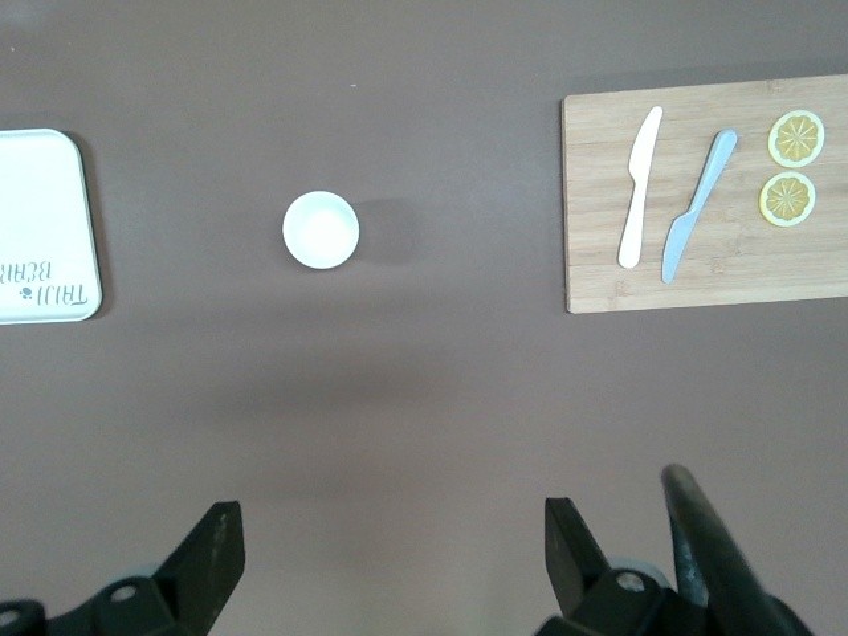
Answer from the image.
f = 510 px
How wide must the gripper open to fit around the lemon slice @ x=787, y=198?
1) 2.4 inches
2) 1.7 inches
1)
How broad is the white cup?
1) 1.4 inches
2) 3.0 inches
2)
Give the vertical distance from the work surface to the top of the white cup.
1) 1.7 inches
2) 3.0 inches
2)
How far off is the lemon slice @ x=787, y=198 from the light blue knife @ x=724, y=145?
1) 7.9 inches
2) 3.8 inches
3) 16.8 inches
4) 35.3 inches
2)
